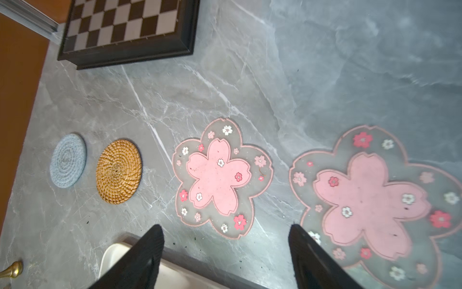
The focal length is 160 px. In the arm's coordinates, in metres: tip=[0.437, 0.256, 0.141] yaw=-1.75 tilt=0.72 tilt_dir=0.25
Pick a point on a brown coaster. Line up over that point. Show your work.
Brown coaster: at (119, 163)
Where the gripper would land: (257, 198)
Error right in the picture ≈ -0.245 m
Error up in the picture ≈ 0.047 m
Picture right, in the arm's axes = (cos(yaw), sin(yaw)) = (cos(-1.75), sin(-1.75)) = (-0.178, -0.984)
Picture up, in the arm's axes = (-sin(yaw), cos(yaw)) = (0.984, -0.178)
Move = error right × picture right + error up × picture up = -0.245 × (-0.178, -0.984) + 0.047 × (0.984, -0.178) = (0.090, 0.233) m
Goal = tip + move = (0.437, 0.256) + (0.090, 0.233) = (0.527, 0.489) m
Length of the move = √(0.090² + 0.233²) = 0.250 m
Already lined up (within 0.02 m)? 0.250 ≥ 0.02, so no
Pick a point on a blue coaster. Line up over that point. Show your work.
Blue coaster: at (69, 154)
Where the gripper would land: (257, 198)
Error right in the picture ≈ -0.387 m
Error up in the picture ≈ 0.067 m
Picture right, in the arm's axes = (cos(yaw), sin(yaw)) = (cos(-1.75), sin(-1.75)) = (-0.178, -0.984)
Picture up, in the arm's axes = (-sin(yaw), cos(yaw)) = (0.984, -0.178)
Move = error right × picture right + error up × picture up = -0.387 × (-0.178, -0.984) + 0.067 × (0.984, -0.178) = (0.135, 0.369) m
Goal = tip + move = (0.437, 0.256) + (0.135, 0.369) = (0.572, 0.625) m
Length of the move = √(0.135² + 0.369²) = 0.393 m
Already lined up (within 0.02 m)? 0.393 ≥ 0.02, so no
